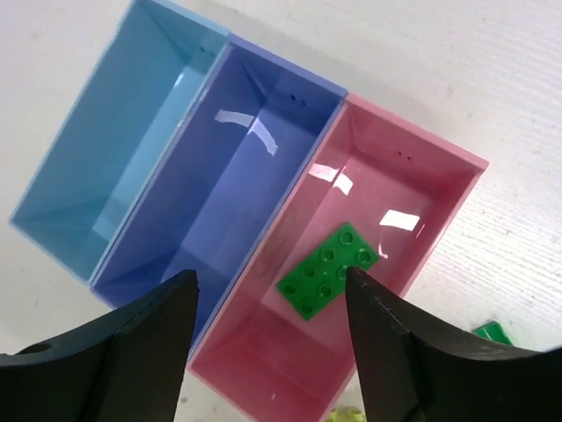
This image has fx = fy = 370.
Between saying the pink bin at (409, 138) is on the photo's right and saying it is on the photo's left, which is accurate, the second or the first?
The first.
To tow the pink bin at (409, 138) toward the nearer side edge of the picture, do you pull it left?
No.
